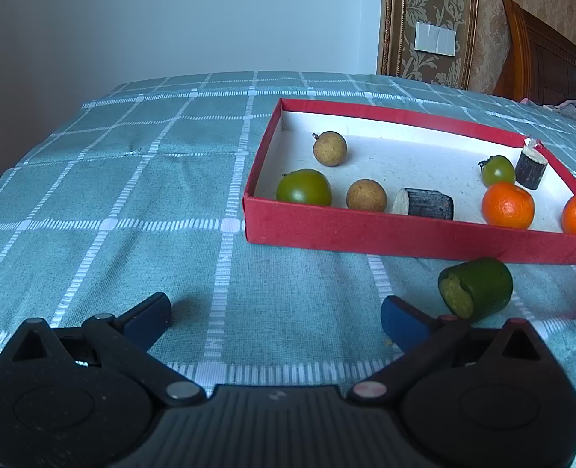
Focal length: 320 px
**Question:** Looking at this photo, is the spot at <56, 272> farther from the camera than the spot at <85, 433>? Reply YES or NO.
**Answer:** YES.

**Question:** Is the spot at <307, 219> at less than 9.9 cm from the camera? Reply YES or NO.
**Answer:** NO.

**Question:** Is it the spot at <119, 207> or the spot at <131, 51> that's farther from the camera?
**Answer:** The spot at <131, 51>.

**Question:** The spot at <56, 318> is less than 20 cm from camera, true? Reply YES or NO.
**Answer:** YES.

**Question:** depth of the spot at <398, 238>
**Answer:** 17.5 cm.

